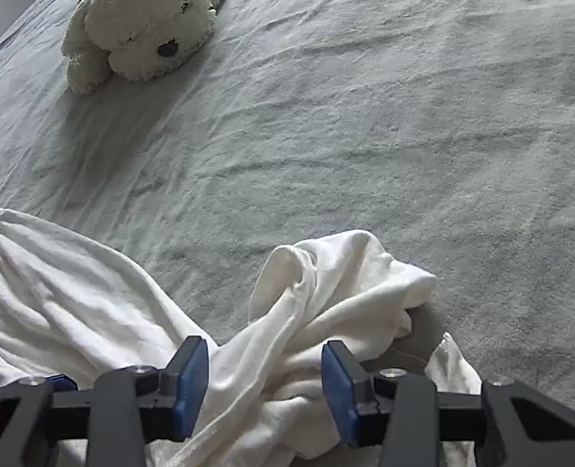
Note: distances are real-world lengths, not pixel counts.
Measured point to point, pixel column 229, row 246 and pixel column 442, row 98 are 149 mm apart.
Pixel column 94, row 18 sits 421 mm from the camera.
From the look of it, pixel column 114, row 40 is 441 mm from the camera.
